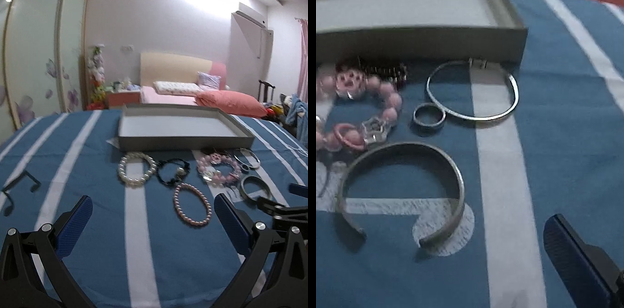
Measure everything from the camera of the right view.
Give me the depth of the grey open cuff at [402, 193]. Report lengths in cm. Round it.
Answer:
It's roughly 15 centimetres from the lens.
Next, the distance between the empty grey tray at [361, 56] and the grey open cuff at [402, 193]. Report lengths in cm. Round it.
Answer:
Roughly 13 centimetres in a straight line.
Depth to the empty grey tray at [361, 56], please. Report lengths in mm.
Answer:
The camera is 214 millimetres from the empty grey tray at [361, 56].
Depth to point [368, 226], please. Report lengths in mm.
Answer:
About 135 millimetres from the camera.
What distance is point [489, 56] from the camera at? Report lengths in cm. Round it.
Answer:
Maybe 23 centimetres.
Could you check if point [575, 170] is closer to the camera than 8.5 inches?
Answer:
yes
